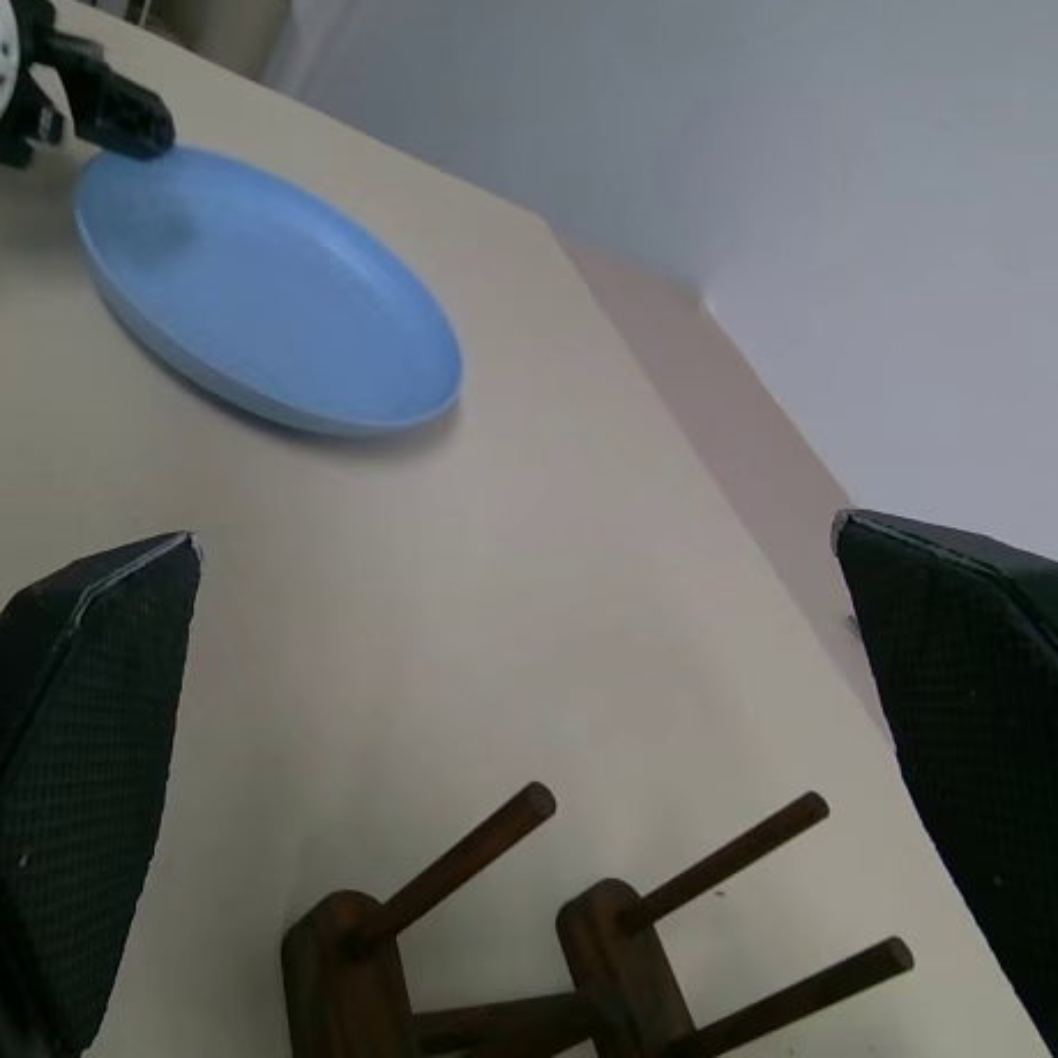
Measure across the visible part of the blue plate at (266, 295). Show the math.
Physical size: about 18.5 cm
Edge pixels: (77, 201), (458, 391)
Apparent size = sqrt((458 - 77)^2 + (391 - 201)^2) = 426 px
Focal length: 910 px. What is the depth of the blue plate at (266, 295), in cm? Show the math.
Depth = focal length * physical size / apparent size = 910 * 18.5 / 426 = 39.5 cm
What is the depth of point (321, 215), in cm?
49.2
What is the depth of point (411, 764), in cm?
29.3
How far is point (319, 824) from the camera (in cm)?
26.1
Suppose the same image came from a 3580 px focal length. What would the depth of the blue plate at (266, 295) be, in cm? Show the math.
Depth = focal length * physical size / apparent size = 3580 * 18.5 / 426 = 155.5 cm
